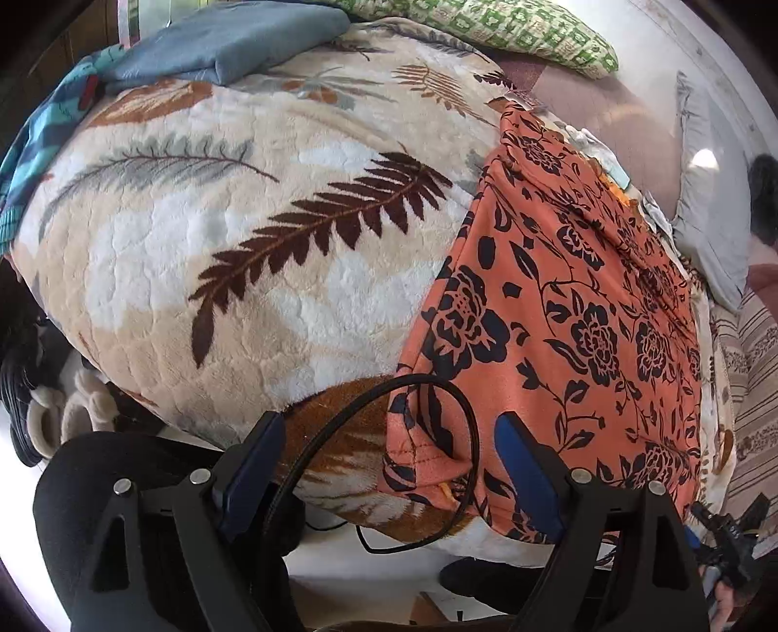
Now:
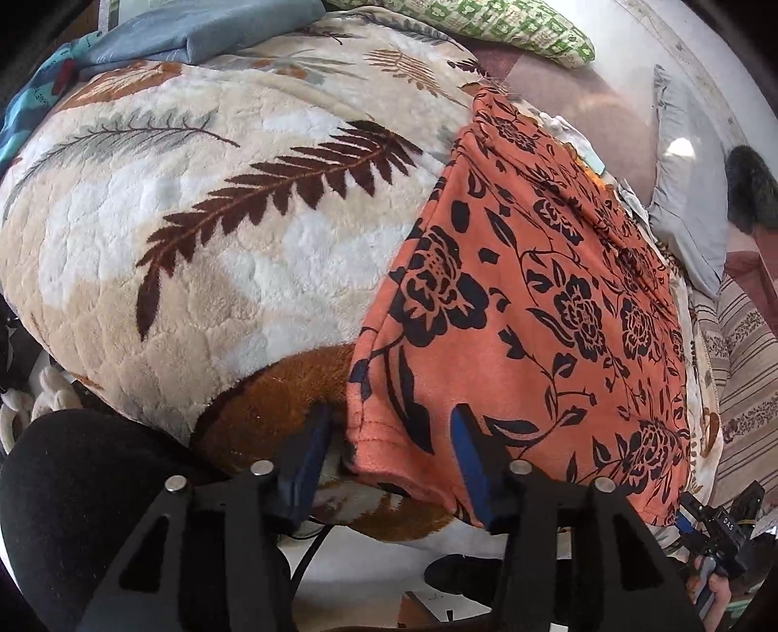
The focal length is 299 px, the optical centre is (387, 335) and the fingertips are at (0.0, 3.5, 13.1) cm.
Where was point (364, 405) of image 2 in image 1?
[409, 433]
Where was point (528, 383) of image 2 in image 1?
[541, 411]
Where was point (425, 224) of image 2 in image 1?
[454, 263]
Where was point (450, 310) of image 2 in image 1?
[475, 346]
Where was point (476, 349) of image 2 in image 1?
[496, 381]
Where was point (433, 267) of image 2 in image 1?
[460, 306]
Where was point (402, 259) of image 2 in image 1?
[433, 299]
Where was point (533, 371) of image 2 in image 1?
[546, 399]
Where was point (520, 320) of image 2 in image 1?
[537, 352]
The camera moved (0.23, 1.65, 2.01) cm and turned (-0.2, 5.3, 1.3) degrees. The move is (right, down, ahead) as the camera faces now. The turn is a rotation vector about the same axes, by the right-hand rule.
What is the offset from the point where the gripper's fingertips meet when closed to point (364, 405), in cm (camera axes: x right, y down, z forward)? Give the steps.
Match in image 1: (409, 433)
Lens distortion: too large to triangulate
Estimated depth ≈ 10.9 cm
Right of the camera = (x − centre x) × depth ÷ focal length = (364 − 387) × 10.9 ÷ 299 = -0.8 cm
Down from the camera = (y − centre y) × depth ÷ focal length = (405 − 335) × 10.9 ÷ 299 = 2.6 cm
From the fingertips = (right, down, depth) − fingertips = (-0.8, 2.6, 10.9) − (0.0, 3.5, 13.1) = (-0.8, -0.9, -2.2) cm
Between the fingers? maybe
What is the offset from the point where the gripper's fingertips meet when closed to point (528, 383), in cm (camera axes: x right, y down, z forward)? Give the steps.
Match in image 1: (541, 411)
Lens distortion: too large to triangulate
Estimated depth ≈ 14.9 cm
Right of the camera ≈ 7.7 cm
Down from the camera ≈ 2.7 cm
From the fingertips = (right, down, depth) − fingertips = (7.7, 2.7, 14.9) − (0.0, 3.5, 13.1) = (7.7, -0.8, 1.8) cm
Between the fingers? no
